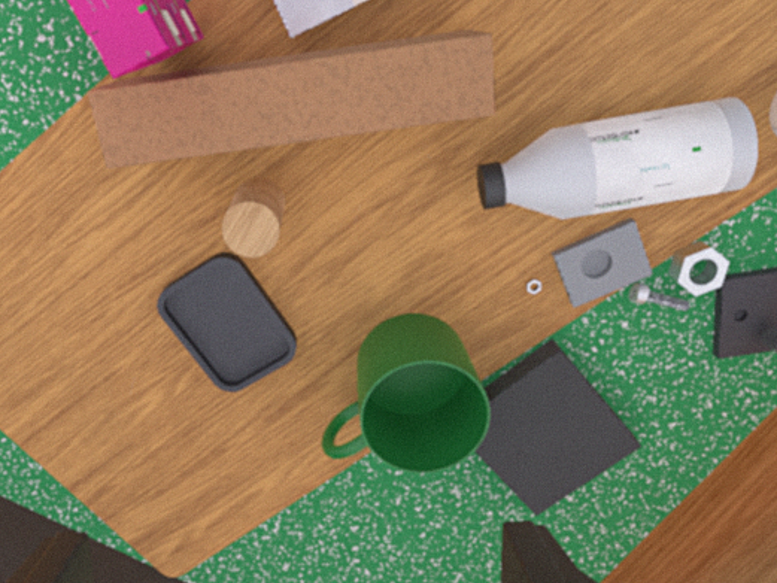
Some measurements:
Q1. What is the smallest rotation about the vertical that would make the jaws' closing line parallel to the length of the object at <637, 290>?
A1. Roughly 17 degrees.

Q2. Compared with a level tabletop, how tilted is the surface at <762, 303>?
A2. Roughly 0 degrees.

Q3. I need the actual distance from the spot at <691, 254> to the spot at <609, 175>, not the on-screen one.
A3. Roughly 116 mm.

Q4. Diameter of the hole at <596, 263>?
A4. Roughly 23 mm.

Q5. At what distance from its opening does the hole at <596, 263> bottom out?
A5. Roughly 7 mm.

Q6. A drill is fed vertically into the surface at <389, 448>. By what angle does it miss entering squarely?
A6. Roughly 90 degrees.

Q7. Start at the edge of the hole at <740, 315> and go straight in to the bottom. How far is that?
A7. Roughly 5 mm.

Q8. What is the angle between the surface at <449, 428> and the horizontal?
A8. Roughly 89 degrees.

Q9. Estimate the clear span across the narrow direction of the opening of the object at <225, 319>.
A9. Roughly 63 mm.

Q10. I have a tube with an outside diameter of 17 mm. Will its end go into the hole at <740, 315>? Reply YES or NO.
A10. NO.

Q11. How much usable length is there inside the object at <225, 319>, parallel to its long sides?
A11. Roughly 88 mm.

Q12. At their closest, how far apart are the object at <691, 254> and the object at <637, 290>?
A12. Roughly 7 mm.

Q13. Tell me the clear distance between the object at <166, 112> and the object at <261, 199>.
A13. Roughly 31 mm.

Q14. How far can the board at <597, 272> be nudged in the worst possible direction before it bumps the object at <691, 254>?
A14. Roughly 15 mm.

